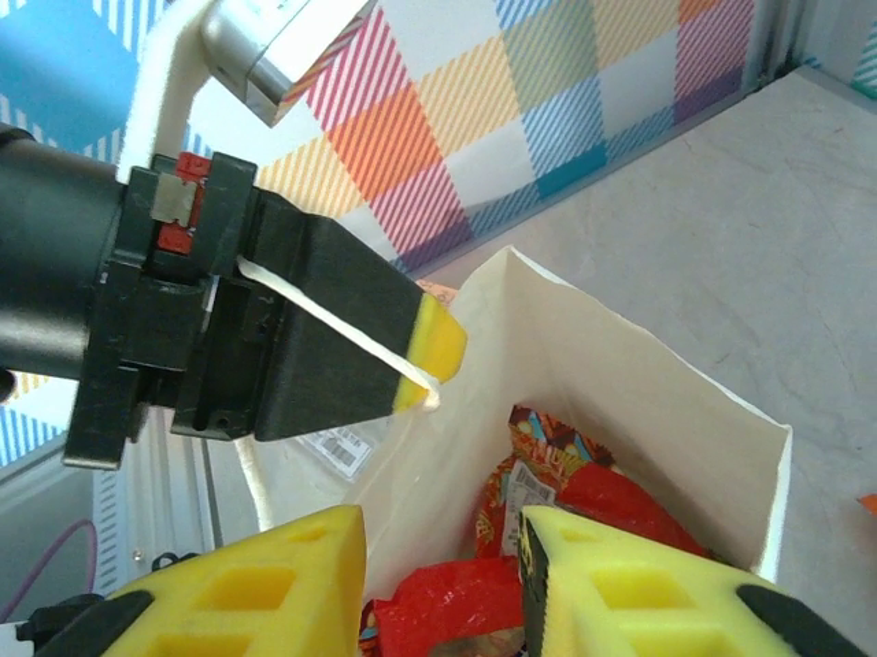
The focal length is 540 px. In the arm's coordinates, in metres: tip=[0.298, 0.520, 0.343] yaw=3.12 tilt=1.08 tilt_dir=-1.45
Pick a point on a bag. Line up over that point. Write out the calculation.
Bag: pixel (550, 349)
Going straight down, the gripper lands at: (577, 654)
Gap right in the picture ~ 0.019 m (as if seen from straight overhead; perspective puts the point's pixel left of the landing spot)
Gap up in the picture ~ 0.110 m
Picture right, in the arm's axes = (cos(yaw), sin(yaw)) = (cos(3.12), sin(3.12)) = (-1.000, 0.022)
Picture up, in the arm's axes = (-sin(yaw), cos(yaw)) = (-0.022, -1.000)
Move = gap right * picture right + gap up * picture up = 0.019 * (-1.000, 0.022) + 0.110 * (-0.022, -1.000) = (-0.021, -0.110) m
New position = tip + move = (0.298, 0.520) + (-0.021, -0.110) = (0.277, 0.410) m
Length of the move = sqrt((-0.021)**2 + (-0.110)**2) = 0.112 m
Lined up already (within 0.02 m)? 0.112 >= 0.02, so no
